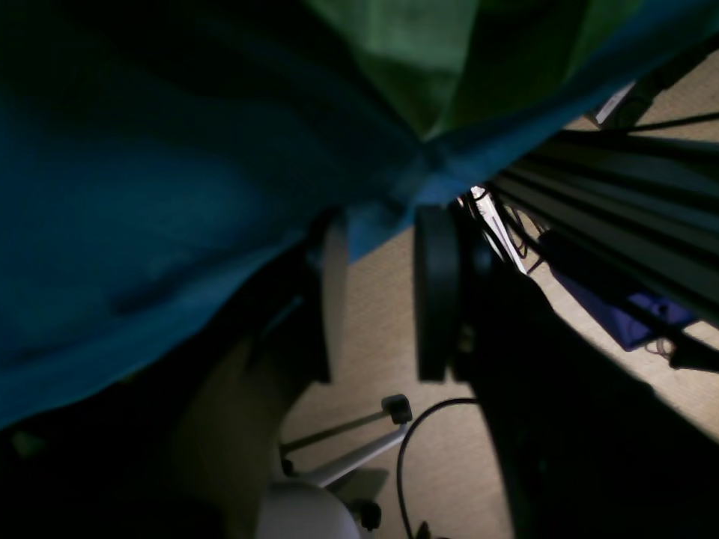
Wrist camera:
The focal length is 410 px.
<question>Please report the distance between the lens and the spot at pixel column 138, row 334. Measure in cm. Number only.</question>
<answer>15.7</answer>
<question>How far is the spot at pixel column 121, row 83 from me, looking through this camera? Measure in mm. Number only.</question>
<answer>124</answer>
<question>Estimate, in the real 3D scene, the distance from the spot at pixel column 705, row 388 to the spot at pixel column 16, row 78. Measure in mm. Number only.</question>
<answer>1504</answer>
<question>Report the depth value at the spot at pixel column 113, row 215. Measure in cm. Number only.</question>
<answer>13.8</answer>
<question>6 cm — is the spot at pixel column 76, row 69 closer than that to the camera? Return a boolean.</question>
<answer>False</answer>
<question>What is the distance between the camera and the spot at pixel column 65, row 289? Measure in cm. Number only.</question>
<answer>14.7</answer>
